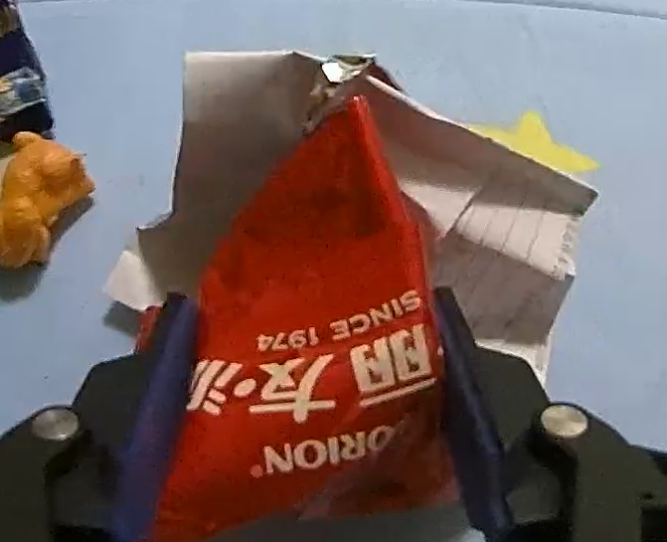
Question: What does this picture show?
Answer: A gripper holds a red Orion package with upside-down lettering above a light blue surface, with crumpled paper and a few small items around it.

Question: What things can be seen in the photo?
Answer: A red Orion package, gripper jaws, crumpled paper, an orange animal figurine, a yellow star shape and part of a dark blue item.

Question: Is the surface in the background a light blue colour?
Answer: Yes, it is light blue.

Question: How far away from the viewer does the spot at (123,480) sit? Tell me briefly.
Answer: Roughly 73 mm.

